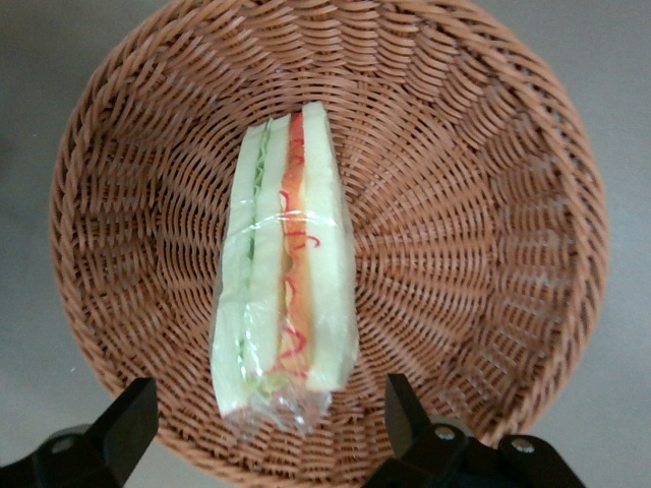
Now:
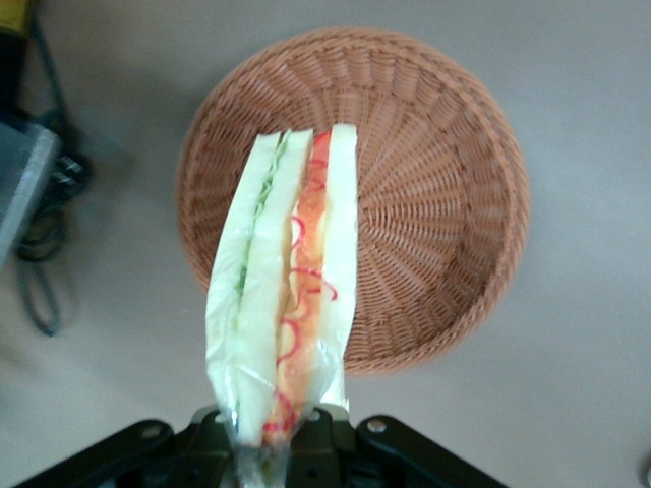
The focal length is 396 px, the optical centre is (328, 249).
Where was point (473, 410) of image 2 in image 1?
out of view
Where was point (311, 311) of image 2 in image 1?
moved
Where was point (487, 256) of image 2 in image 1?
[528, 347]
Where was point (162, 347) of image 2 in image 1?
[33, 421]
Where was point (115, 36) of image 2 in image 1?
out of view
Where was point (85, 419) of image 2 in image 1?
out of view
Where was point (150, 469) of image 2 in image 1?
on the gripper
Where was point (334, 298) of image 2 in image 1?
moved
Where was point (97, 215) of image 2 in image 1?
out of view
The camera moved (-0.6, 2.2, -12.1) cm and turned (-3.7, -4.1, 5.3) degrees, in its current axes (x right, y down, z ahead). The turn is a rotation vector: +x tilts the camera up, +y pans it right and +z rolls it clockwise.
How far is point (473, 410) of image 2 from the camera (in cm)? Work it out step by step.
Match in image 1: out of view, so can't triangulate
Estimated depth ≈ 42.6 cm
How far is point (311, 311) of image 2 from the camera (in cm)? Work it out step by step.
Match in image 1: it moved, so can't triangulate
Estimated depth ≈ 13.8 cm
